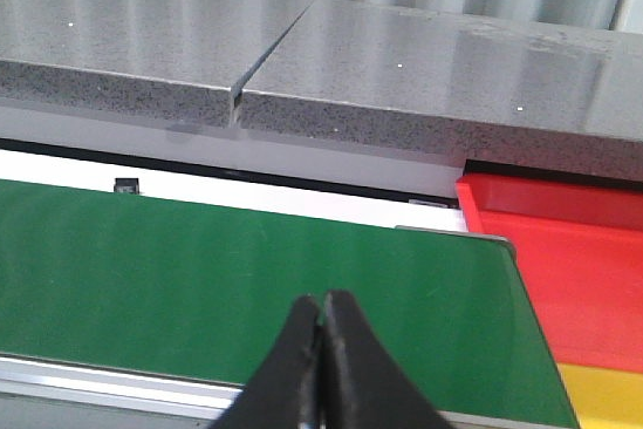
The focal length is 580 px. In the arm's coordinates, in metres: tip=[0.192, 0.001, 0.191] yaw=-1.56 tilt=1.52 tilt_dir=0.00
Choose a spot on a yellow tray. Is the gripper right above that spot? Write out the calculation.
Yellow tray: pixel (640, 417)
Going straight down, the gripper lands: below the picture
Error right in the picture ≈ 0.191 m
Error up in the picture ≈ 0.159 m
Picture right, in the arm's axes = (cos(yaw), sin(yaw)) = (cos(-1.56), sin(-1.56)) = (0.011, -1.000)
Picture up, in the arm's axes = (-sin(yaw), cos(yaw)) = (1.000, 0.011)
Move = error right × picture right + error up × picture up = 0.191 × (0.011, -1.000) + 0.159 × (1.000, 0.011) = (0.161, -0.189) m
New position = tip + move = (0.192, 0.001) + (0.161, -0.189) = (0.353, -0.188) m
Length of the move = √(0.161² + (-0.189)²) = 0.248 m
Lined up (within 0.02 m)? 0.248 ≥ 0.02, so no
